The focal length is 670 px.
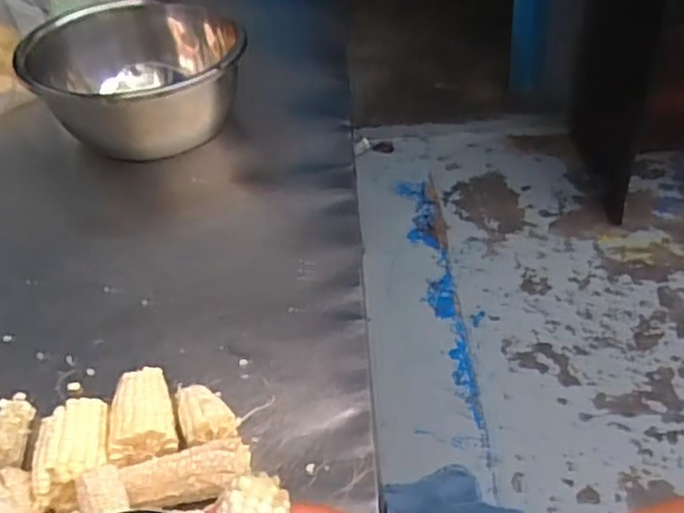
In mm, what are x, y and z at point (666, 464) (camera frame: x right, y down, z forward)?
(627, 400, 1205)

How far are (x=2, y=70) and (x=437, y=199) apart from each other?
3.751 feet

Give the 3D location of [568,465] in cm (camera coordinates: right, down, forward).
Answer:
(43.9, 40.3, 122.3)

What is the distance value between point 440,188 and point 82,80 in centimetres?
115.3

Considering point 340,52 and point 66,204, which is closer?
point 66,204

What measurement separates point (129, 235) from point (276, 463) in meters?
0.43

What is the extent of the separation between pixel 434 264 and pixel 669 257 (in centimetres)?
61.5

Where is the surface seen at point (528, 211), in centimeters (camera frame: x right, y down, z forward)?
(53.7, -12.7, 187.4)

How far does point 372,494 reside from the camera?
1.759 ft

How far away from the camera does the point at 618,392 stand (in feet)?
4.42

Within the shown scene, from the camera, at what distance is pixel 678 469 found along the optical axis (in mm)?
1195

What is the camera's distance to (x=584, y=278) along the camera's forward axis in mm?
1627

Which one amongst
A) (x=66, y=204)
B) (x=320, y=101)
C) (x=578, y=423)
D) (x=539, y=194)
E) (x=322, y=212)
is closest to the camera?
(x=322, y=212)

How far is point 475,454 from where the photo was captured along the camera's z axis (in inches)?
49.50

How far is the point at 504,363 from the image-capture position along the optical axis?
56.58 inches

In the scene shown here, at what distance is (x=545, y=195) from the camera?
192.3 centimetres

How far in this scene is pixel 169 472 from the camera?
0.54m

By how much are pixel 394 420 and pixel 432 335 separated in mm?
249

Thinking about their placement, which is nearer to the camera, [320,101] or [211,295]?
[211,295]

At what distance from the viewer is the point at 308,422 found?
0.60 metres

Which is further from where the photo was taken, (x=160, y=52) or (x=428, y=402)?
(x=428, y=402)

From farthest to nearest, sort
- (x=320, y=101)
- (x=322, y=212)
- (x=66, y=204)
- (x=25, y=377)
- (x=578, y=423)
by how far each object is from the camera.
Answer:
(x=578, y=423) → (x=320, y=101) → (x=66, y=204) → (x=322, y=212) → (x=25, y=377)

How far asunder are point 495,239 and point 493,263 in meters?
0.09
